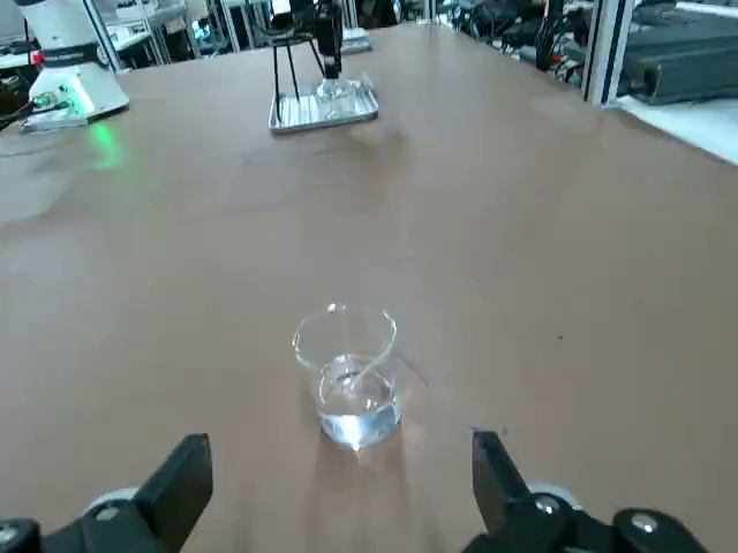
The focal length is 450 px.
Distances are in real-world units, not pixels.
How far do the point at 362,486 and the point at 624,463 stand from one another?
14.4 centimetres

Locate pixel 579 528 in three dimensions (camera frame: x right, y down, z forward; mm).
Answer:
(44, 52, 92)

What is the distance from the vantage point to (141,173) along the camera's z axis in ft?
2.325

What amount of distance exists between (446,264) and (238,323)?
0.632ft

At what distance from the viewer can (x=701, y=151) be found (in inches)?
21.17

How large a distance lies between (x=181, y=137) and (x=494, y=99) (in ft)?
1.913

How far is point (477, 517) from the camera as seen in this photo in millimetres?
229

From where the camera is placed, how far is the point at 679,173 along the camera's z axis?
1.637ft

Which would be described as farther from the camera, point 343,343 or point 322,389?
point 343,343

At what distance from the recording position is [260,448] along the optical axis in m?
0.278

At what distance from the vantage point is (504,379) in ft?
0.980

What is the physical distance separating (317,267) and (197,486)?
312mm

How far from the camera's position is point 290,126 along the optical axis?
768mm

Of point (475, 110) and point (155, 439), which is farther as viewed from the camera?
point (475, 110)

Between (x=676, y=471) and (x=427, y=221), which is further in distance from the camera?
(x=427, y=221)

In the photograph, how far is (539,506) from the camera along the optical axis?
0.094m

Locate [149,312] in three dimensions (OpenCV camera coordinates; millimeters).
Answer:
(-203, 32, 408)

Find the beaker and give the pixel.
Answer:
(348,389)
